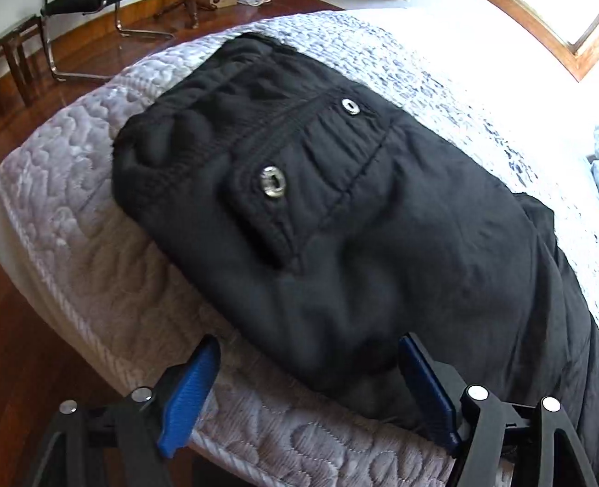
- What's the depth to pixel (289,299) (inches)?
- The camera is 4.2 inches from pixel (289,299).
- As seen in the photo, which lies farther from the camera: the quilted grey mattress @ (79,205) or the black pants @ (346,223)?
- The quilted grey mattress lies farther out.
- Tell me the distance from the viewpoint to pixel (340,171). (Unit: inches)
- 5.0 inches.
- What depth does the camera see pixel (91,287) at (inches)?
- The camera is 5.2 inches from pixel (91,287).
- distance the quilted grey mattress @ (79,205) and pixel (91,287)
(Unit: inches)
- It comes to 2.4 inches.
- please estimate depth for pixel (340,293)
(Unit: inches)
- Roughly 4.6 inches from the viewpoint.
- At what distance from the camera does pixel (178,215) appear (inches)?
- Maybe 3.7 inches.
